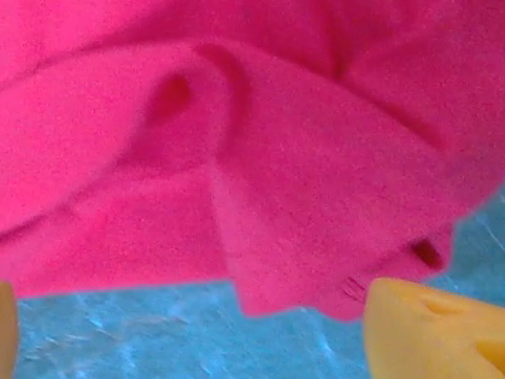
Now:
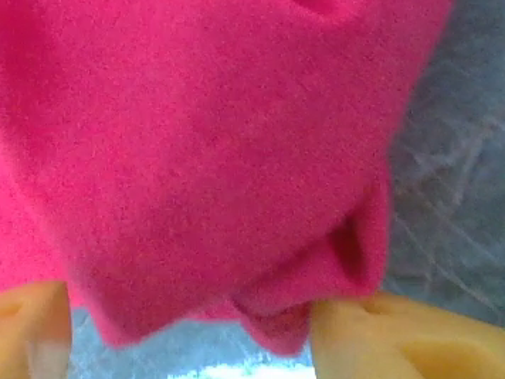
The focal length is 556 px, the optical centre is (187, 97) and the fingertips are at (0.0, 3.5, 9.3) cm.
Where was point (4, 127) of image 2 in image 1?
[230, 180]
